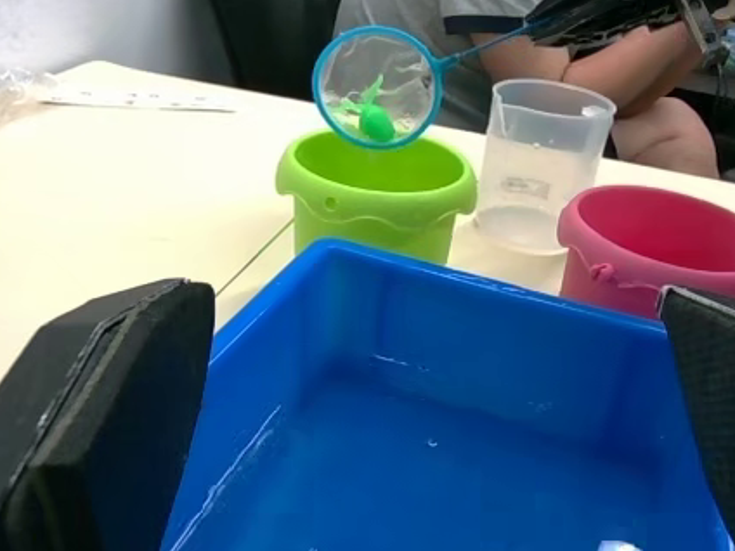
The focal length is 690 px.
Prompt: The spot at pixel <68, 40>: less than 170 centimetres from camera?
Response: Yep.

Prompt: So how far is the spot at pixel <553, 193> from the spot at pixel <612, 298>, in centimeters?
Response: 18.9

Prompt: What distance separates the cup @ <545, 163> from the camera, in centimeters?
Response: 49.5

